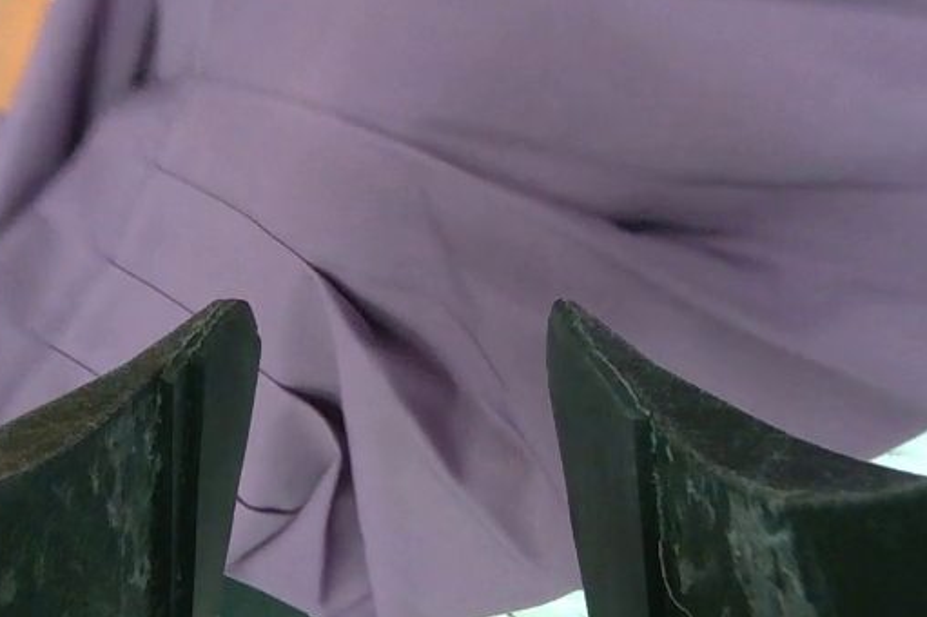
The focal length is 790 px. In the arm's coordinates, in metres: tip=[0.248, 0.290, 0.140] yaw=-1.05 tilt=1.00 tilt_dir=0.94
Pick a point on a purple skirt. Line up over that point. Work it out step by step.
Purple skirt: pixel (599, 33)
Spot straight below the gripper: (585, 283)
Offset right in the image ~ 0.005 m
Offset up in the image ~ 0.072 m
Image right, in the arm's axes = (cos(yaw), sin(yaw)) = (cos(-1.05), sin(-1.05)) = (0.498, -0.867)
Image up, in the arm's axes = (-sin(yaw), cos(yaw)) = (0.867, 0.498)
Move = offset right * image right + offset up * image up = 0.005 * (0.498, -0.867) + 0.072 * (0.867, 0.498) = (0.065, 0.032) m
Goal = tip + move = (0.248, 0.290) + (0.065, 0.032) = (0.313, 0.322) m
Length of the move = sqrt(0.065**2 + 0.032**2) = 0.072 m
Lined up to begin with (within 0.02 m)? 0.072 >= 0.02, so no
